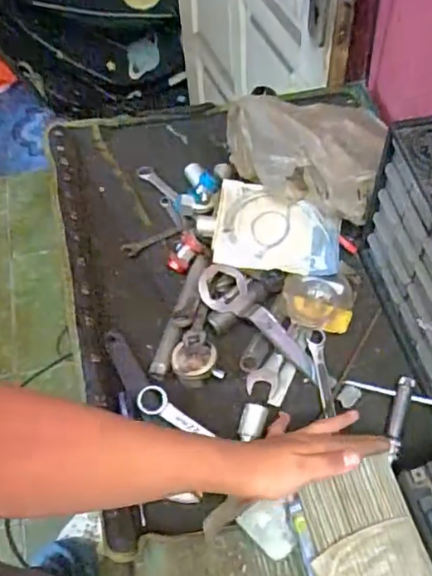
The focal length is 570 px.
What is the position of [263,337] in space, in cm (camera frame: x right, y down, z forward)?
(6.0, 6.2, 69.4)

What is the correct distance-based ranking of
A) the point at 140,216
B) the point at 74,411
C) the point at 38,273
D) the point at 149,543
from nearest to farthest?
the point at 74,411 → the point at 149,543 → the point at 140,216 → the point at 38,273

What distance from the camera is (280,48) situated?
1.263 m

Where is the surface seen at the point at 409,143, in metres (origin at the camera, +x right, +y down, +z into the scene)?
(0.205, -0.150, 0.598)

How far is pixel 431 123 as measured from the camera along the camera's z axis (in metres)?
0.596

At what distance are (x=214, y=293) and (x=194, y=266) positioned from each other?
4.8cm

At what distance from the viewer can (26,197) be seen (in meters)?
1.913

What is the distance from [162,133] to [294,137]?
1.003 ft

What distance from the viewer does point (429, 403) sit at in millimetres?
627

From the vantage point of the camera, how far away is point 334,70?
0.947 metres

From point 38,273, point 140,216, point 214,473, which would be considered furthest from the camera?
point 38,273

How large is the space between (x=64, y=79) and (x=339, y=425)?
177.6 cm

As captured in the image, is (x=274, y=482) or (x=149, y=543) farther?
(x=149, y=543)

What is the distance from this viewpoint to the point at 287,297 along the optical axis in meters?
0.718

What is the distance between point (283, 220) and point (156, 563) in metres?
0.437

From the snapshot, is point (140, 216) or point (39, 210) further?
point (39, 210)

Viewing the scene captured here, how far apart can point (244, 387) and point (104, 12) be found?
1.518m

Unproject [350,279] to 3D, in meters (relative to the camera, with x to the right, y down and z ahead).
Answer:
(0.181, -0.010, 0.753)

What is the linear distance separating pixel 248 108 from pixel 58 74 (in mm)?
1498

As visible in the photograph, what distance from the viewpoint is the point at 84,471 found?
423 mm

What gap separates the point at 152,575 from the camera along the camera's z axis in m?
0.556

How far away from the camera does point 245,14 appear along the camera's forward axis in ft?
4.076

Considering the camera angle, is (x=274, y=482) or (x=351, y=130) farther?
(x=351, y=130)
